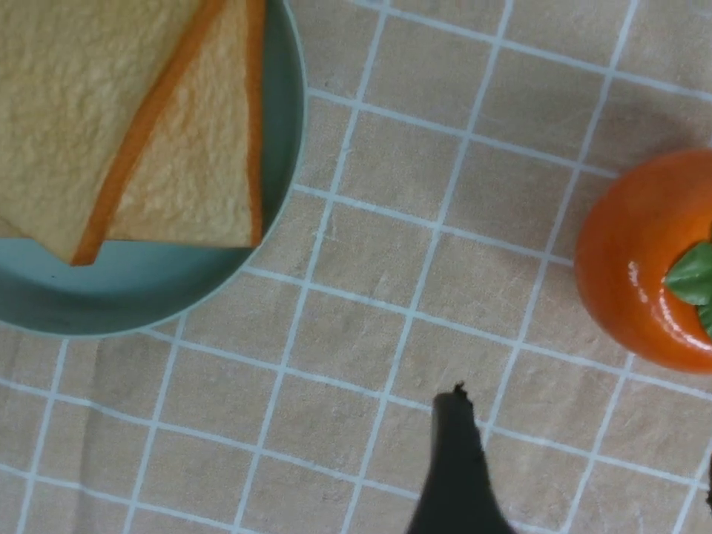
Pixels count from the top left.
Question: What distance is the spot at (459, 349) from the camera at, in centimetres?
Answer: Looks like 30.0 centimetres.

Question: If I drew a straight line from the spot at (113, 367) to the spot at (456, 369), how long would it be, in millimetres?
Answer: It's about 155 millimetres.

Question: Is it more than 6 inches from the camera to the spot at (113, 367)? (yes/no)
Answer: yes

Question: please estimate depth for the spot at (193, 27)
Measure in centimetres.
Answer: I'd say 24.4 centimetres.

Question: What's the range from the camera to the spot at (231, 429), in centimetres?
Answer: Maybe 30.5 centimetres.

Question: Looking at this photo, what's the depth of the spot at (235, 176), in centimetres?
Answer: 25.8 centimetres or so.

